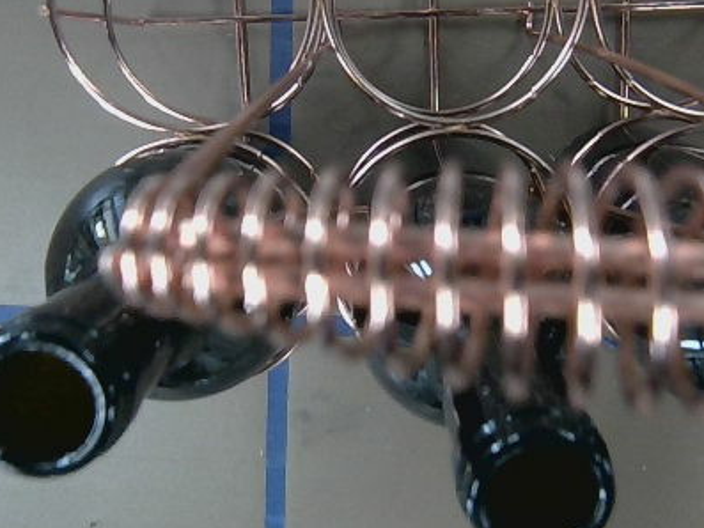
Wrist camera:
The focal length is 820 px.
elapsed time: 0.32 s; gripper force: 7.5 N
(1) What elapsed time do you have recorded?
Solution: 0.32 s
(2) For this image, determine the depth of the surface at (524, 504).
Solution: 13.9 cm.
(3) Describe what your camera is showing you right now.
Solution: I'm looking at a shiny copper-coloured wire rack with round loops, and a coiled wire part of it is blurry in the foreground. Dark glass bottles sit in the rack with their open necks pointing toward me. Behind them is a grey surface marked with blue strips.
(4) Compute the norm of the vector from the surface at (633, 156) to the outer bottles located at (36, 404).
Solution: 20.8 cm.
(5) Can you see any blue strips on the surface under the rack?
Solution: Yes, there are blue strips on the grey surface.
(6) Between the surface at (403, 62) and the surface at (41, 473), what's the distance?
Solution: 26.9 cm.
